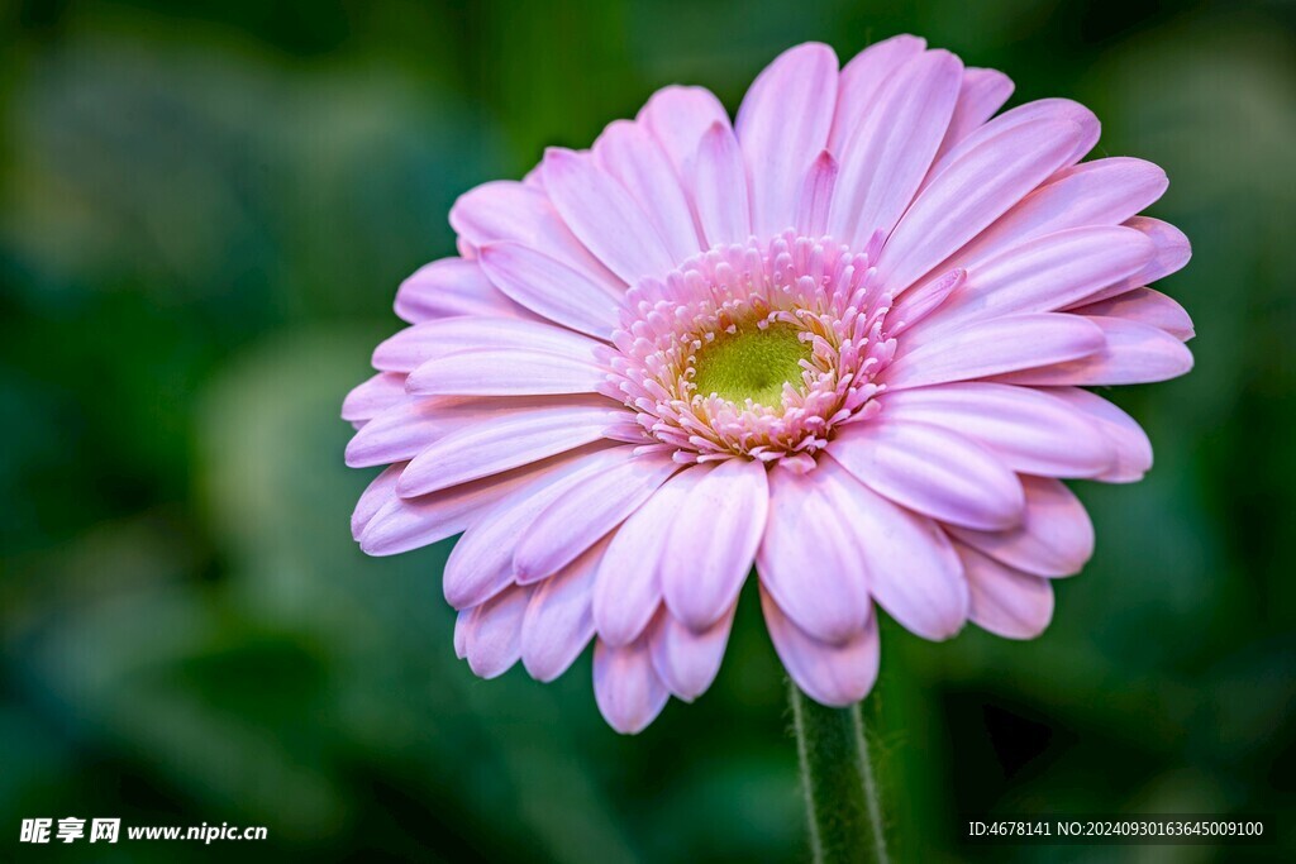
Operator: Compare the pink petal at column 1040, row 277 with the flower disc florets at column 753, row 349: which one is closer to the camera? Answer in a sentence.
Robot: In the comparison between the pink petal at column 1040, row 277 and the flower disc florets at column 753, row 349, the closer to the camera is the pink petal.
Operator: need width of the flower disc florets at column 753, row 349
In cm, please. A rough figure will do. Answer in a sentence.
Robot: The flower disc florets at column 753, row 349 is roughly 3 cm across.
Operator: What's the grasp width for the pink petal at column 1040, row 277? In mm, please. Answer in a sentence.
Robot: The width across the pink petal at column 1040, row 277 works out to 7 mm.
